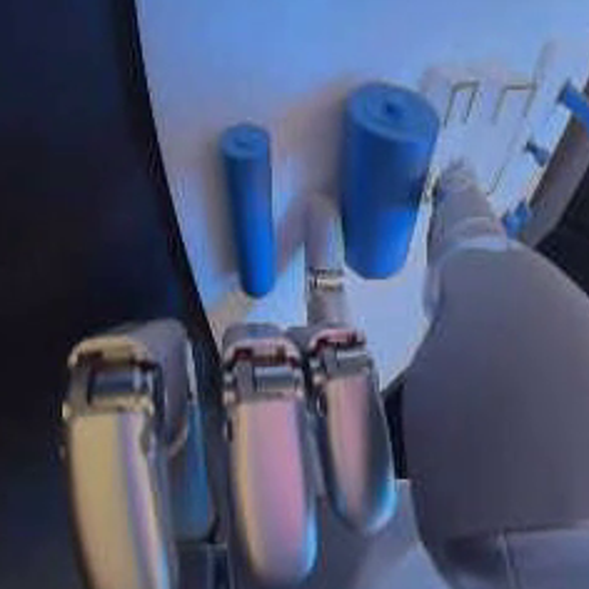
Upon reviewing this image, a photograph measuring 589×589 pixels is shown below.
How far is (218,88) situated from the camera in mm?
89

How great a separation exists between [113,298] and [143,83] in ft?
0.190

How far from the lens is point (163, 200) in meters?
0.104

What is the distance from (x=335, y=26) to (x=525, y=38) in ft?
0.429

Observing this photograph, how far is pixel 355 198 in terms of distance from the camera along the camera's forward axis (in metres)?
0.119

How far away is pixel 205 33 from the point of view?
0.078m

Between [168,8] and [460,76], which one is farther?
[460,76]

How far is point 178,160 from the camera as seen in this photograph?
9.5 cm

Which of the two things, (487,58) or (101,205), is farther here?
(487,58)

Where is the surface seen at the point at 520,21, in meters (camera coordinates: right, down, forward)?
(0.110, -0.119, 0.126)

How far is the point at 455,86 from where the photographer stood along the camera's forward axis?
0.118 m

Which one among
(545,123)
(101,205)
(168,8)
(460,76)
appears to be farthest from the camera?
(545,123)

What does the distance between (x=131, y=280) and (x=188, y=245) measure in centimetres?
2.2

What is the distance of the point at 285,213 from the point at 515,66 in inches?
5.96

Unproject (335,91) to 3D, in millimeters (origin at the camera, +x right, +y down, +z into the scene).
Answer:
(12, -56, 108)

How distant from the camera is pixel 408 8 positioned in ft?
0.325

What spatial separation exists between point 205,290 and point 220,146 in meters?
0.047

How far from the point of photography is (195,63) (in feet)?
0.266

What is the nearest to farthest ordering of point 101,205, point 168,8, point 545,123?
point 168,8, point 101,205, point 545,123

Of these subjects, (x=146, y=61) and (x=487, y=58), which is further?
(x=487, y=58)

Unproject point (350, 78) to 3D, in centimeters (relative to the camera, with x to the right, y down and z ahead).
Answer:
(1.7, -6.0, 10.8)

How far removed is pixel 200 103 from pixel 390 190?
0.212ft

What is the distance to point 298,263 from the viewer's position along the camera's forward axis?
152mm
